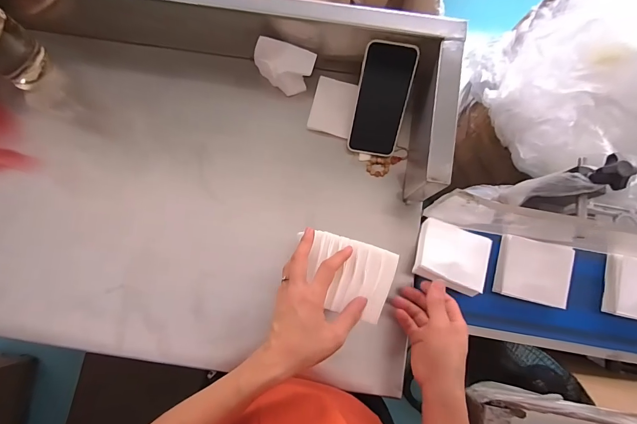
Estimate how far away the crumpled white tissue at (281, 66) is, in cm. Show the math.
Edge pixels: (253, 53), (311, 74)
Actual span ≈ 9.3 cm
Apparent span = sqrt((311 - 253)^2 + (74 - 53)^2) = 62 px
Focal length ≈ 340 px
Depth = focal length * actual span / apparent span = 340 * 9.3 / 62 = 51.0 cm
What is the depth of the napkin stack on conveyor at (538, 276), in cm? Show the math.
Edge pixels: (496, 263), (570, 279)
Actual span ≈ 11.2 cm
Apparent span = sqrt((570 - 496)^2 + (279 - 263)^2) = 76 px
Depth = focal length * actual span / apparent span = 340 * 11.2 / 76 = 50.1 cm
